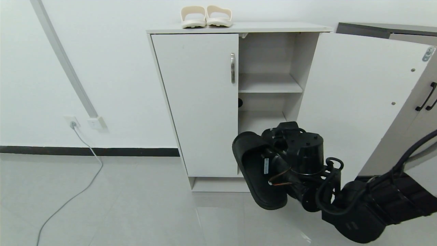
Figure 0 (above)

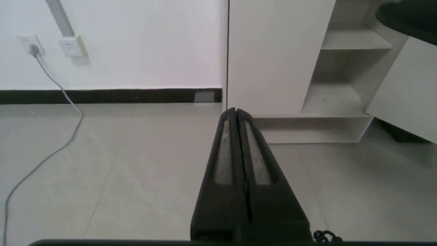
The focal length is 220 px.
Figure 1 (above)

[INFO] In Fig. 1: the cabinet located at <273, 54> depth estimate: 53.0 cm.
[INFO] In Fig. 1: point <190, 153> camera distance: 72.3 cm.
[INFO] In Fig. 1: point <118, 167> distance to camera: 68.5 cm.
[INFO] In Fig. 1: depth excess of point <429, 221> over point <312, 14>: 9.9 cm.
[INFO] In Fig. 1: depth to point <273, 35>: 49.8 cm.
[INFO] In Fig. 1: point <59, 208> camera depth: 59.2 cm.
